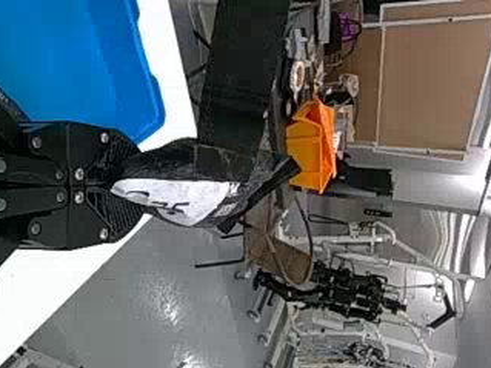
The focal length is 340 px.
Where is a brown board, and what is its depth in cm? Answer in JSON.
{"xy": [436, 57], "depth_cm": 291.6}
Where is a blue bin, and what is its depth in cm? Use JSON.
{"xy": [63, 57], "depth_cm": 44.6}
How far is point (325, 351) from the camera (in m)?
4.816
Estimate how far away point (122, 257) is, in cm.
171.2
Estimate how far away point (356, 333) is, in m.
4.723
